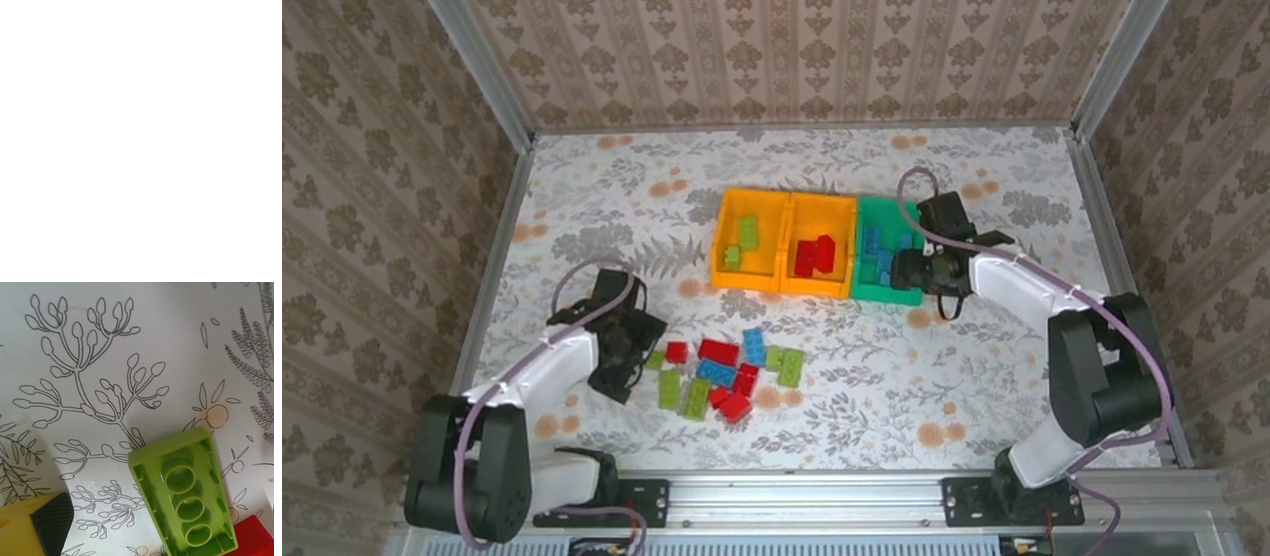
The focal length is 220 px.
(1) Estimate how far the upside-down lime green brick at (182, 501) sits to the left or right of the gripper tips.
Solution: Maybe 0.4 cm right.
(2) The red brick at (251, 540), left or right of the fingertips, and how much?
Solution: Should be 4.0 cm right.
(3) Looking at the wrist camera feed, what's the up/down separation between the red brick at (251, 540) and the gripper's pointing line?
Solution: Jog 3.0 cm down.
